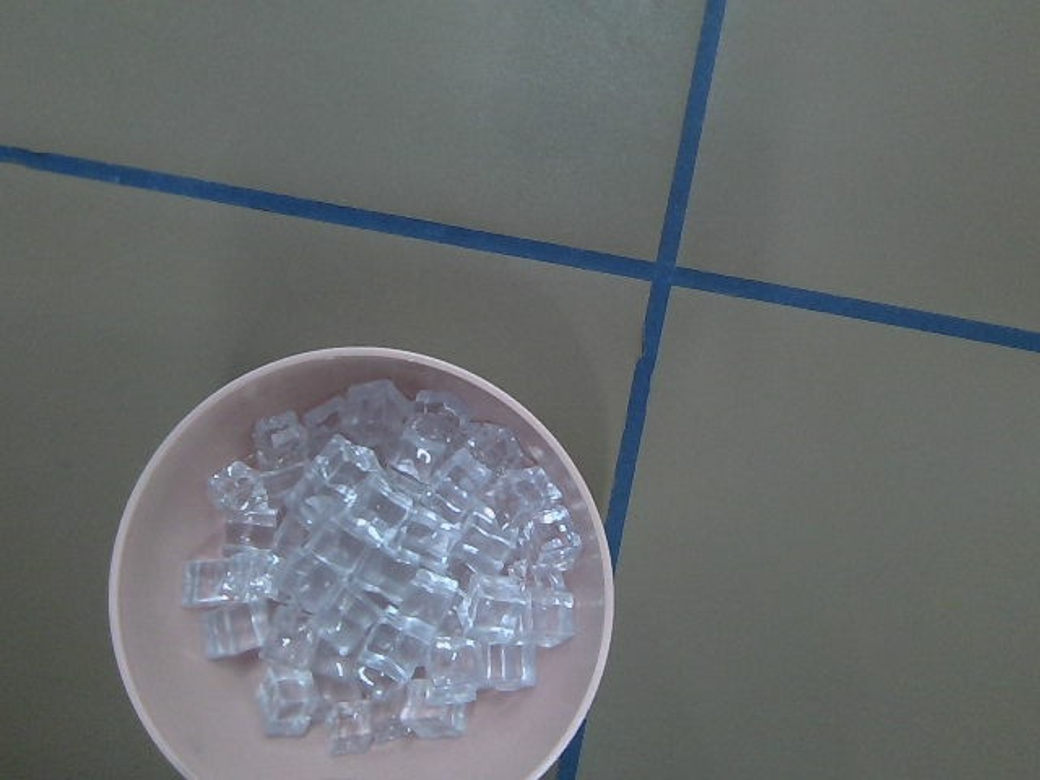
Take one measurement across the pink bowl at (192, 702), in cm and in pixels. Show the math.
Actual size: about 19.8 cm
Edge pixels: (112, 563), (608, 563)
Size in pixels = 608 - 112 = 496 px
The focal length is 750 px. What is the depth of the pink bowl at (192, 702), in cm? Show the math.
Depth = focal length * actual size / size in pixels = 750 * 19.8 / 496 = 29.9 cm
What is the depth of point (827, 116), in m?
0.388
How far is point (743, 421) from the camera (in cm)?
39.1
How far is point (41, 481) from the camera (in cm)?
39.8
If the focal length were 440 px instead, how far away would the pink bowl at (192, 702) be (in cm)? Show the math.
Depth = focal length * actual size / size in pixels = 440 * 19.8 / 496 = 17.6 cm
